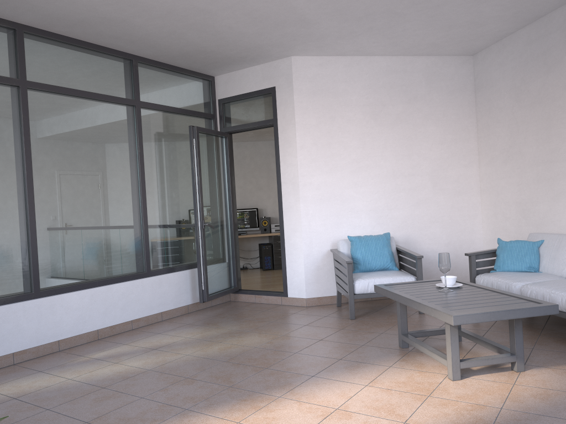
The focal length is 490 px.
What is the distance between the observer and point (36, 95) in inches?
172

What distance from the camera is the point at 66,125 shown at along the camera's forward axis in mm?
4603

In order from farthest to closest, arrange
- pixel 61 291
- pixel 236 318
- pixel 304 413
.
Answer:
pixel 236 318 → pixel 61 291 → pixel 304 413

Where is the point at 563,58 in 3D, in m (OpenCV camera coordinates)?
(2.65, -1.45, 4.62)

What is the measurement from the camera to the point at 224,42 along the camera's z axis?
5039mm

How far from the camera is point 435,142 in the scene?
19.6 ft

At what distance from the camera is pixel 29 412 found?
301 cm

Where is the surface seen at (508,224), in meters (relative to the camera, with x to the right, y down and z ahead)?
(2.56, 0.14, 5.58)

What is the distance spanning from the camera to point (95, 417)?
114 inches

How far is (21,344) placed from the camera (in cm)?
411

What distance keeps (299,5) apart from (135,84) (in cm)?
205

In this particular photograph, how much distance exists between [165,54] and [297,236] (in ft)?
8.15

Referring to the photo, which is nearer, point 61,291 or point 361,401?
point 361,401

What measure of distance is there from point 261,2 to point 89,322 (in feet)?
10.8

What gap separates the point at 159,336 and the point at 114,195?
1501mm

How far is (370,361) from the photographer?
3602mm

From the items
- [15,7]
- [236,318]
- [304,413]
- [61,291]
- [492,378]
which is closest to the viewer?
[304,413]

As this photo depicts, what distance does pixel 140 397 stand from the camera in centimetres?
315

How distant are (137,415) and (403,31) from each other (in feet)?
14.1

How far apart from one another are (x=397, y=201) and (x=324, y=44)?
2.01 m

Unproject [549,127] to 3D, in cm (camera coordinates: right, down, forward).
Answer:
(264, -84, 486)

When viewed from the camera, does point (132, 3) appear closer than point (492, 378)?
No

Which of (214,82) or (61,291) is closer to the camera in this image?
(61,291)
